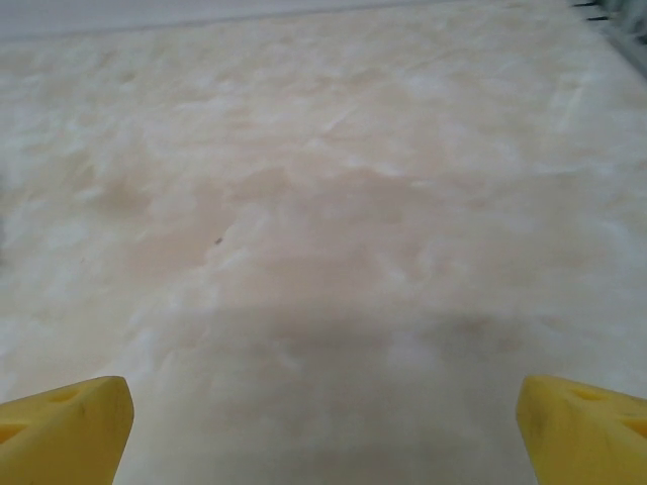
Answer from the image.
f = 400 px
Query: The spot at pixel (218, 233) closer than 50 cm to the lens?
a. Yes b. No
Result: a
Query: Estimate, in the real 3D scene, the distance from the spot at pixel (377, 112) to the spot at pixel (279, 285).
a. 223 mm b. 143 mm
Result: b
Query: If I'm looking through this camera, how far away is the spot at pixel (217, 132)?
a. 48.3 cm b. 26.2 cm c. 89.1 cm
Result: b
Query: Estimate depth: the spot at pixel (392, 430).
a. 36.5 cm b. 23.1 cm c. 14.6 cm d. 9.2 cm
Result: c
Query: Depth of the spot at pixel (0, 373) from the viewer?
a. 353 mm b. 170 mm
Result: b
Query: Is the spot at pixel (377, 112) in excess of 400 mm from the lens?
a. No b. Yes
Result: a
